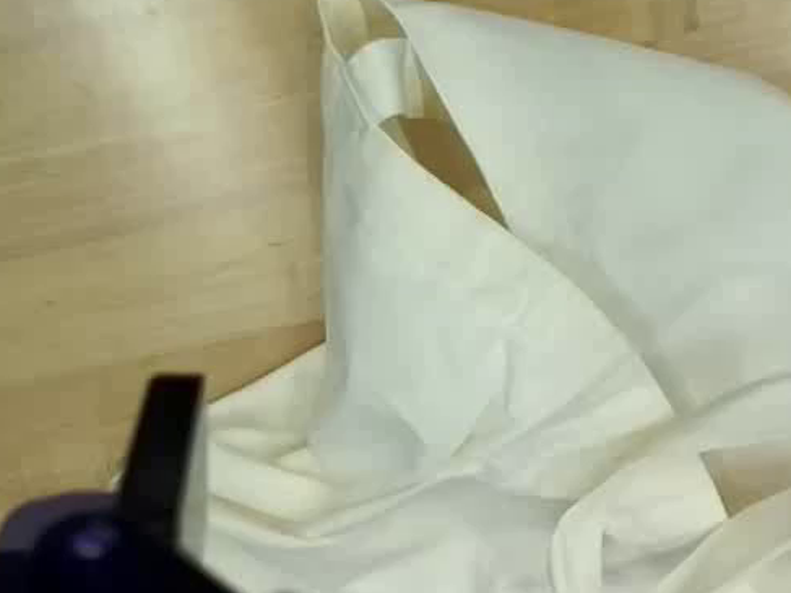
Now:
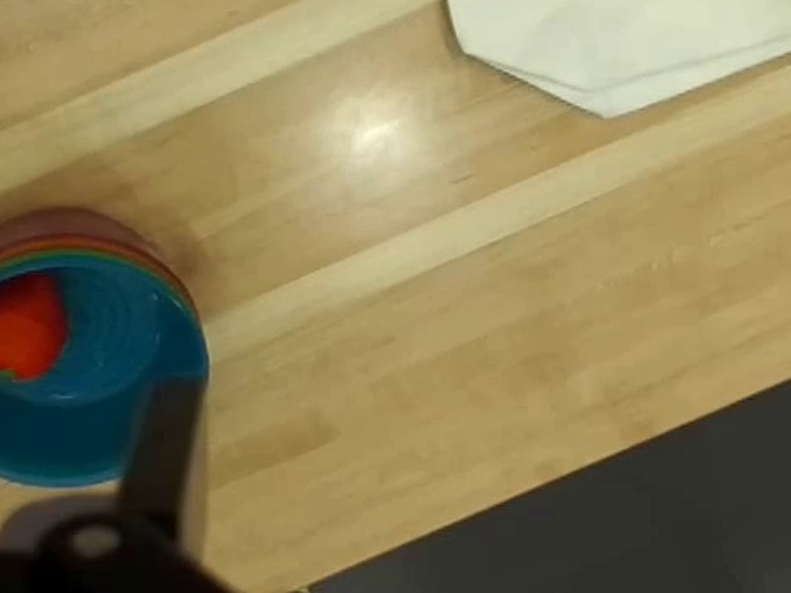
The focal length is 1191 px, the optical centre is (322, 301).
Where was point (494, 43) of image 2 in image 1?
out of view
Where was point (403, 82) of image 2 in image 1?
out of view
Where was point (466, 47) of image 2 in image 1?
out of view
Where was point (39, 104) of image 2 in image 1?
out of view
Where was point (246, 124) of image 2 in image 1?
out of view
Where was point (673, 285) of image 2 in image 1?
out of view
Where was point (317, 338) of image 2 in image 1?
out of view
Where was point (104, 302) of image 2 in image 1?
out of view
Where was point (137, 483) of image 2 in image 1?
on the gripper
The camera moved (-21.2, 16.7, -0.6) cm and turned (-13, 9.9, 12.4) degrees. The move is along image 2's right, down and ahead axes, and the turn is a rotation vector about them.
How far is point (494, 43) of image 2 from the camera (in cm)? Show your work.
Match in image 1: out of view, so can't triangulate
Depth by eye ≈ 52.8 cm
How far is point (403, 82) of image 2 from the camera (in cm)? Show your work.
Match in image 1: out of view, so can't triangulate
Depth by eye ≈ 53.5 cm
